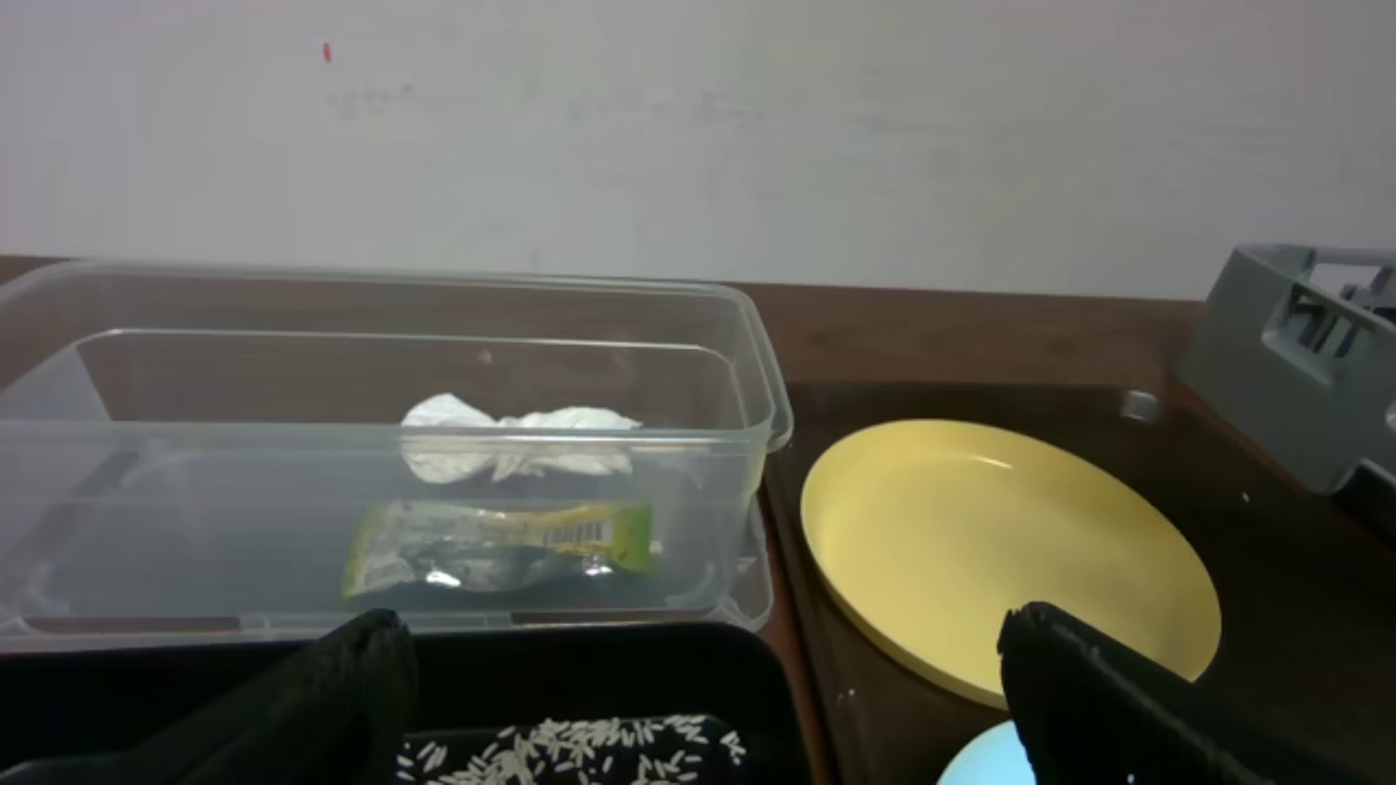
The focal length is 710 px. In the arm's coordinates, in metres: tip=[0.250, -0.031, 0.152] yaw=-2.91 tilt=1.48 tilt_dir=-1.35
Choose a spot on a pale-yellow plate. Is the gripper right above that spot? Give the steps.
Pale-yellow plate: at (967, 524)
Going straight down, the gripper lands: below the image
Error right in the image ≈ 0.150 m
Error up in the image ≈ 0.210 m
Image right, in the arm's axes = (cos(yaw), sin(yaw)) = (cos(-2.91), sin(-2.91)) = (-0.973, -0.230)
Image up, in the arm's axes = (-sin(yaw), cos(yaw)) = (0.230, -0.973)
Move = error right × image right + error up × image up = 0.150 × (-0.973, -0.230) + 0.210 × (0.230, -0.973) = (-0.098, -0.239) m
Goal = tip + move = (0.250, -0.031) + (-0.098, -0.239) = (0.152, -0.270) m
Distance to move = √((-0.098)² + (-0.239)²) = 0.258 m
Lined up (within 0.02 m)? 0.258 ≥ 0.02, so no
